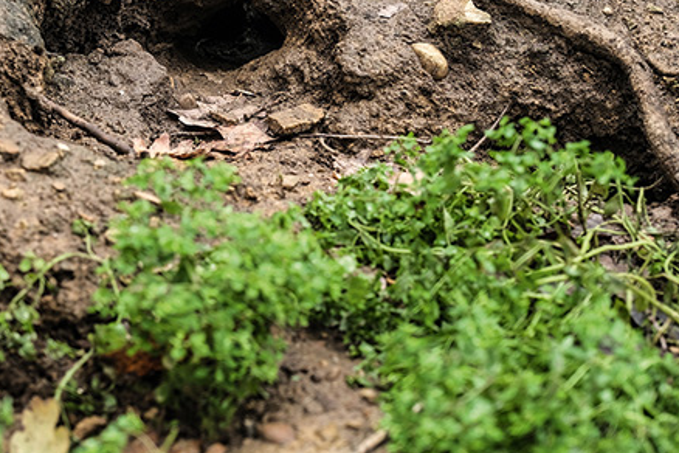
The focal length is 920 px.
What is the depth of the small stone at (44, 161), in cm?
269.5
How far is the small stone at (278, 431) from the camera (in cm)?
219.3
